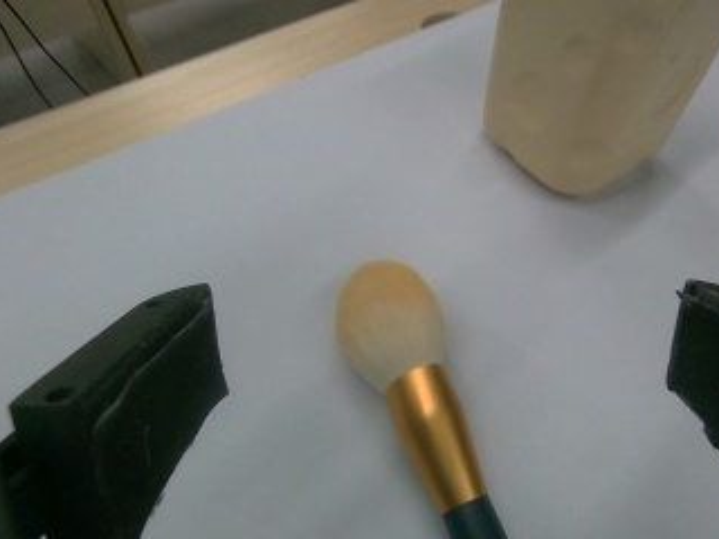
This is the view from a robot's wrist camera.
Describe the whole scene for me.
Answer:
A soft, rounded brush lies on a plain, light tabletop between two dark gripper fingers. Behind it, at the upper right, stands a cream-coloured object that is only partly in view. A light wooden strip runs along the far side, with some thin dark cables beyond it.
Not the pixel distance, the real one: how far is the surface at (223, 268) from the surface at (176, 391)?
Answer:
0.17 m or so.
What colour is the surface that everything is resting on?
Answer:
White or pale grey
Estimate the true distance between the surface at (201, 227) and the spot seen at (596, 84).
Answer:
It's about 0.19 m.
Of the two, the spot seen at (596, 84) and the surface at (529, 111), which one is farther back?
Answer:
The surface at (529, 111), I'd say.
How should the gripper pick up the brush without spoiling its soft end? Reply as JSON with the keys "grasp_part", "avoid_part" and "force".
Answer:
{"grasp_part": "the handle or the firm collar", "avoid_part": "the bristles", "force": "gentle but firm"}
